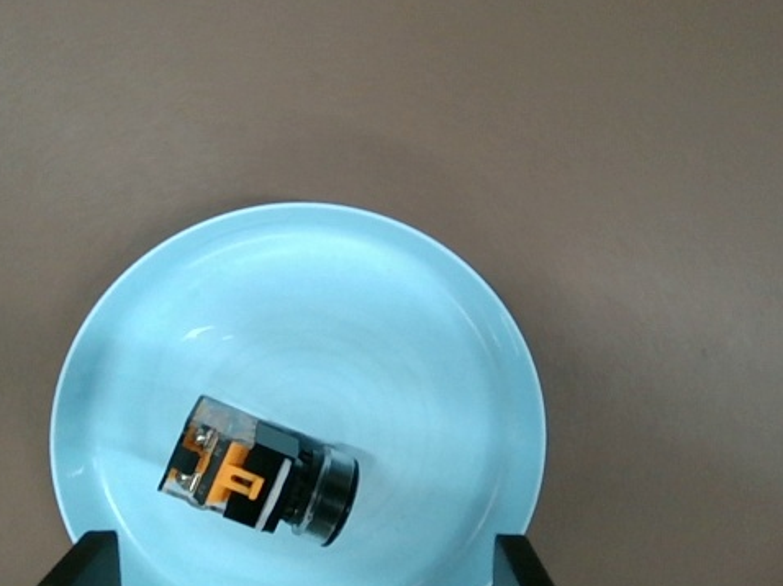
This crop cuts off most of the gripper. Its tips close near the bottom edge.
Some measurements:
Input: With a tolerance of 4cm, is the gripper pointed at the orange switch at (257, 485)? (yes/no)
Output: yes
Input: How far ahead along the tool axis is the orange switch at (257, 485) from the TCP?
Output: roughly 5.8cm
